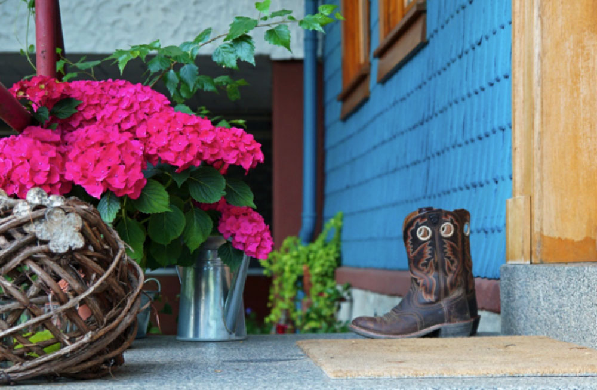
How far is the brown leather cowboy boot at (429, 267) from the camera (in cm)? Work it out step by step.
Endpoints: (419, 208), (419, 337)
Real span: about 29.0 cm
Apparent span = 337 - 208 = 129 px
Focal length: about 1460 px
Distance = focal length * real span / apparent span = 1460 * 29.0 / 129 = 328.2 cm
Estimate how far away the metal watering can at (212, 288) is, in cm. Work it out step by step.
Endpoints: (213, 235), (212, 341)
Real span: about 23.0 cm
Apparent span = sqrt((213 - 212)^2 + (341 - 235)^2) = 106 px
Distance = focal length * real span / apparent span = 1460 * 23.0 / 106 = 316.8 cm
